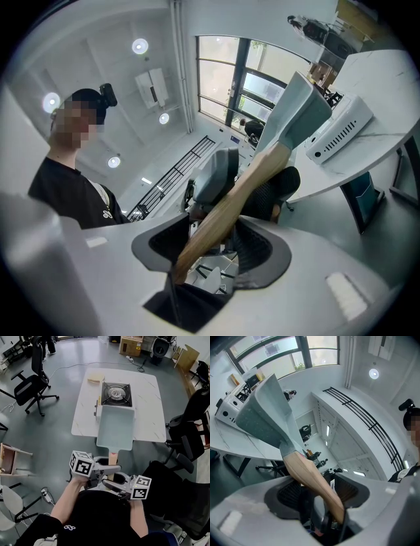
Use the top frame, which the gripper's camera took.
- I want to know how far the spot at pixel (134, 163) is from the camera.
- 4.86 m.
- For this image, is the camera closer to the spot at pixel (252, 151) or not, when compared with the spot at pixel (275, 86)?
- No.
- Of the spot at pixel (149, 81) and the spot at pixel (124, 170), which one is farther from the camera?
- The spot at pixel (124, 170).
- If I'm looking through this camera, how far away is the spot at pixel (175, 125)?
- 5.67 m.
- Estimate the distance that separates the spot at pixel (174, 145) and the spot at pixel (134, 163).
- 2.59 m.
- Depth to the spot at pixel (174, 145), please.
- 5.35 m.
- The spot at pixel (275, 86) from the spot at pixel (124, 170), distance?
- 7.64 m.
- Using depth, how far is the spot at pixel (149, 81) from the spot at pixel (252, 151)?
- 4.91 m.
